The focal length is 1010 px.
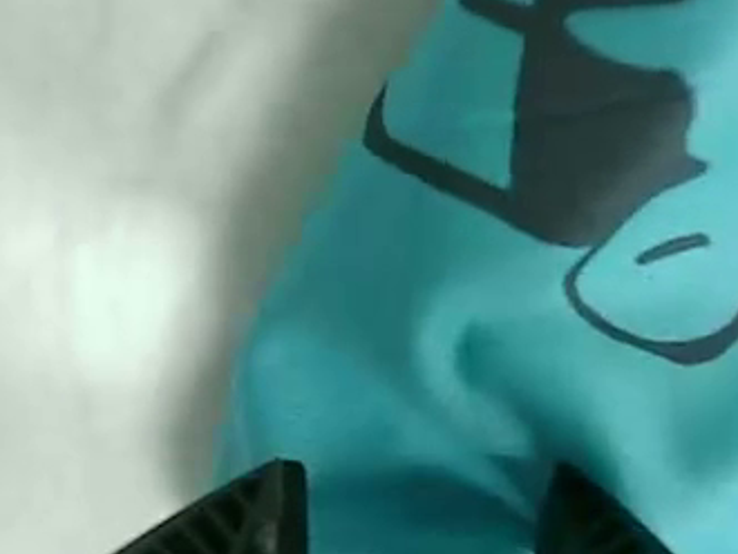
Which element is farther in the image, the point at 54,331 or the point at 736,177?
the point at 54,331

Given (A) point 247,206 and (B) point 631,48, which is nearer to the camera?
(B) point 631,48

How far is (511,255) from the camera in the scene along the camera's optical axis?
0.13 metres

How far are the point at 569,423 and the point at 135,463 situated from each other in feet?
0.24

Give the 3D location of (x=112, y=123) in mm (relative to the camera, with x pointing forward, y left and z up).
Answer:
(150, 38, 22)

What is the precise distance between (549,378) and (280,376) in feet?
0.12

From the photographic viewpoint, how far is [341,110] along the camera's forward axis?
150 mm

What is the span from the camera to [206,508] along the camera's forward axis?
119 mm

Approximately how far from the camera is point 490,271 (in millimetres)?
129

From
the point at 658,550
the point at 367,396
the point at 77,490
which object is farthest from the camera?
the point at 77,490

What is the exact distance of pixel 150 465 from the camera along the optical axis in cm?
16.4

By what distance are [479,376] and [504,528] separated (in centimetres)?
2.2

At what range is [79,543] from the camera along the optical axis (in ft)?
0.55

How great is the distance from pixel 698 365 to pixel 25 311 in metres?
0.10

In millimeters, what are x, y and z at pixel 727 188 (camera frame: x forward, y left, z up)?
(130, -46, 11)

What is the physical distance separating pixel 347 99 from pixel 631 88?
4.3 centimetres

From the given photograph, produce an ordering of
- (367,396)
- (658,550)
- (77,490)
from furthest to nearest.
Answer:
(77,490) → (367,396) → (658,550)

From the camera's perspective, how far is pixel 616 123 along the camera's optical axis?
0.12 meters

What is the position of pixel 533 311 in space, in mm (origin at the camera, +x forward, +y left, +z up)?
(131, -21, -5)

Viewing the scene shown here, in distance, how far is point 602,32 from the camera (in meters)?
0.12

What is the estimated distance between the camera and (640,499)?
0.13 m

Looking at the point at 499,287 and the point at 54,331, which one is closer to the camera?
the point at 499,287

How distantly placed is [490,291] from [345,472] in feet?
0.10
